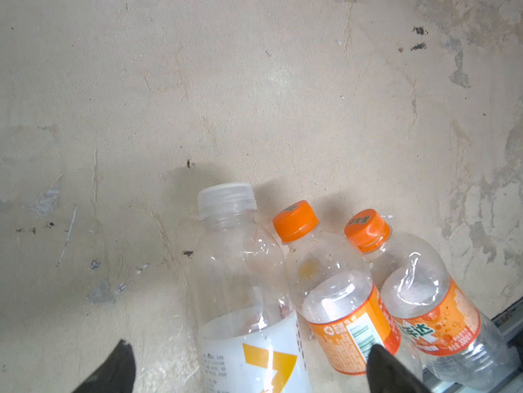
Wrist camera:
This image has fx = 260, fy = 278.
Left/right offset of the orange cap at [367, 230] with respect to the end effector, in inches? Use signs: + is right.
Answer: 3.6
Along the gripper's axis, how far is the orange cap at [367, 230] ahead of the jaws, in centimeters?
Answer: 10.8
